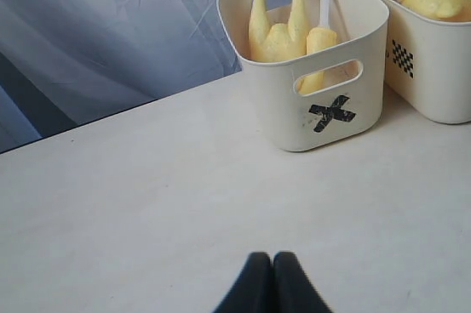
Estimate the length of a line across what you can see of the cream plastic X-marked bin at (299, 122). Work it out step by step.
True size ≈ 16.1 cm
Opposite edges: (243, 68), (383, 68)
Size in the image = 383 − 243 = 140 px
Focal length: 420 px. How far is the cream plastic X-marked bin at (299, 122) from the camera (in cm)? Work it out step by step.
Distance from the camera = focal length × true size / size in the image = 420 × 16.1 / 140 = 48.3 cm
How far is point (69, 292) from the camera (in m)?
0.467
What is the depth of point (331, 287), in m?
0.406
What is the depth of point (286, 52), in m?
0.568
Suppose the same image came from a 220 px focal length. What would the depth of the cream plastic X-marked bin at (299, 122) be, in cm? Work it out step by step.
Distance from the camera = focal length × true size / size in the image = 220 × 16.1 / 140 = 25.3 cm
